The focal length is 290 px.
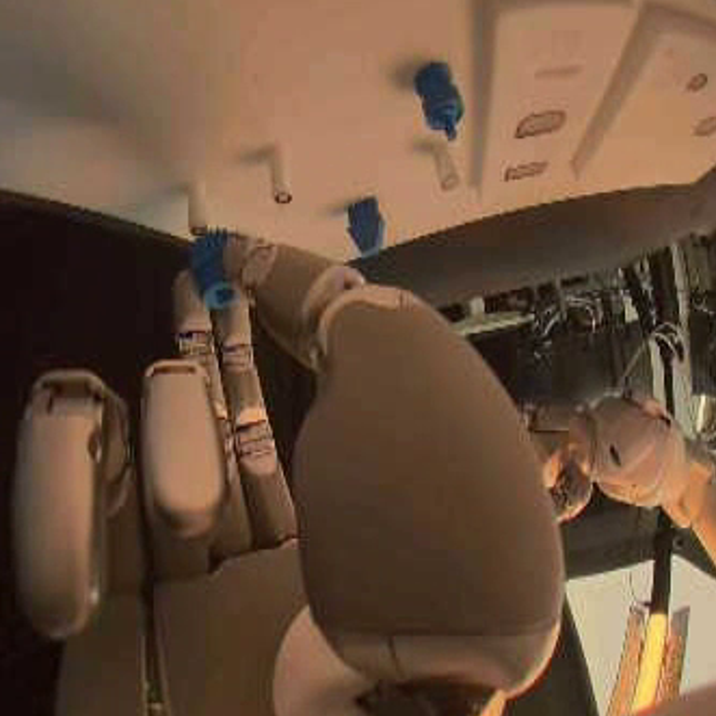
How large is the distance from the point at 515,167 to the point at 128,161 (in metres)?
0.182

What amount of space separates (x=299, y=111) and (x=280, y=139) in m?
0.015

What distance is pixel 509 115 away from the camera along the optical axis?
9.8 centimetres

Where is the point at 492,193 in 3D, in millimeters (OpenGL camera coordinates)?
(88, 83, -169)

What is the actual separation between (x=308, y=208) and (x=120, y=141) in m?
0.102

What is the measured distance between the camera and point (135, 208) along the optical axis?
10.2 centimetres

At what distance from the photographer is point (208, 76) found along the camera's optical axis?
0.064 metres

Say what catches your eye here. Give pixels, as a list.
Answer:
- small blue peg (206, 267)

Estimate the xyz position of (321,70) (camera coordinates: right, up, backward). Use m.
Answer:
(-0.008, 0.073, -0.076)

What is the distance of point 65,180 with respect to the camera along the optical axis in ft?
0.218

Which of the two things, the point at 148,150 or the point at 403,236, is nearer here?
the point at 148,150

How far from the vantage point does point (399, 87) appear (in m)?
0.089

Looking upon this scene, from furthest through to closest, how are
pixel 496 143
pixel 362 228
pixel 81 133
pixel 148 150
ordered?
pixel 362 228, pixel 496 143, pixel 148 150, pixel 81 133

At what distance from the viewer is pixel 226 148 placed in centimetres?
9.4

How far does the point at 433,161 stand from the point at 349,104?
60 millimetres

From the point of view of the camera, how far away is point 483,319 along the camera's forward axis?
57.29 inches

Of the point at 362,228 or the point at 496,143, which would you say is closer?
the point at 496,143

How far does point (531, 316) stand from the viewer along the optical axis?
135.3cm
